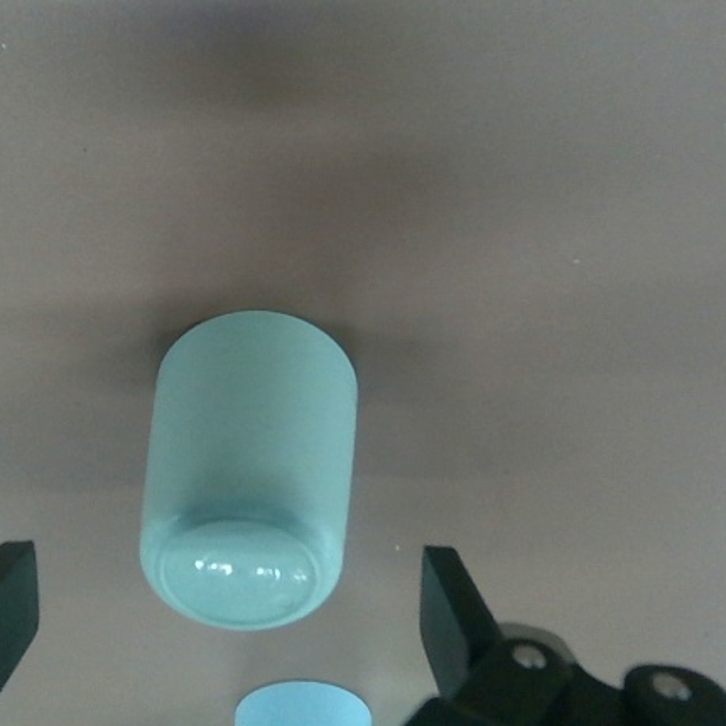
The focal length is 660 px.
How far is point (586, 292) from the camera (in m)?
0.22
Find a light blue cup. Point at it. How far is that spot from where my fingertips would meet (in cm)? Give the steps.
Where the fingertips would meet: pixel (236, 561), depth ~ 16.4 cm
Light blue cup: pixel (250, 448), depth ~ 18.0 cm
Ahead = object depth - fingertip depth = 18.0 - 16.4 = 1.6 cm
Right of the fingertips ~ 0.3 cm
Down from the fingertips ~ -2.5 cm
Straight-line distance = sqrt(ahead**2 + right**2 + down**2) = sqrt(1.6**2 + 0.3**2 + (-2.5)**2) = 3.0 cm
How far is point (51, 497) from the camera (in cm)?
27.6
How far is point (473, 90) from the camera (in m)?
0.19
